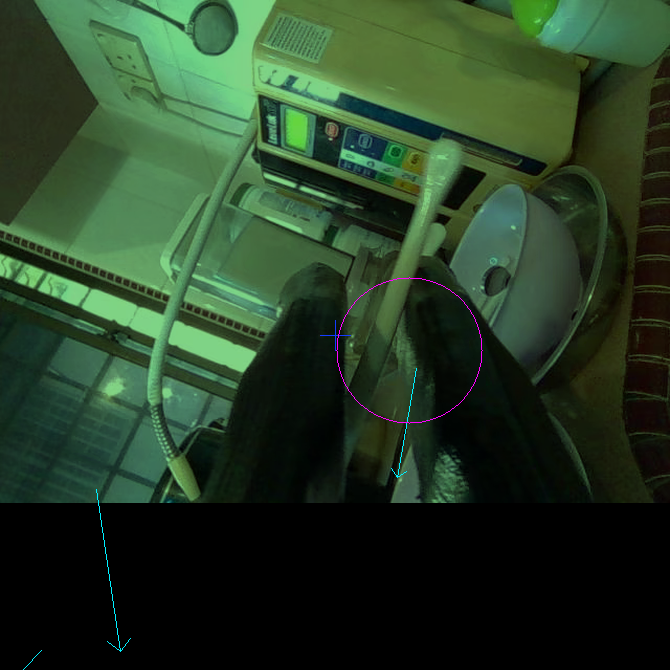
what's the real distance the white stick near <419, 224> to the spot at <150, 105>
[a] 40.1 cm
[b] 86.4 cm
b
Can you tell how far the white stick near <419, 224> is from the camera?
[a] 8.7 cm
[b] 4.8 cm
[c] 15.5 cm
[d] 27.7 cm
a
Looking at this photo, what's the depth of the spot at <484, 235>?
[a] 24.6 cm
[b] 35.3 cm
b
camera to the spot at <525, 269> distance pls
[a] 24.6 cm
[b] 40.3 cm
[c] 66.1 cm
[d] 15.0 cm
a
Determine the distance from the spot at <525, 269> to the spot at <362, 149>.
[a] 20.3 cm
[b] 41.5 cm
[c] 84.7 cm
a
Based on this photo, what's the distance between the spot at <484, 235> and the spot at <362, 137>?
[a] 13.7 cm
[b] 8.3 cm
a
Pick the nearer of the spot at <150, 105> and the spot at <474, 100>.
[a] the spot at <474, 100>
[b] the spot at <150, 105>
a
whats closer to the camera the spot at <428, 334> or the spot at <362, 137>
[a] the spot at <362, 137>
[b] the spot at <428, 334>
b
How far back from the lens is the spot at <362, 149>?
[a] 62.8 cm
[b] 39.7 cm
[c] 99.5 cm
b
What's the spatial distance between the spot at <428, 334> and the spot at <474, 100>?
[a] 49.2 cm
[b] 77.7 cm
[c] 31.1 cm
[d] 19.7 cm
c
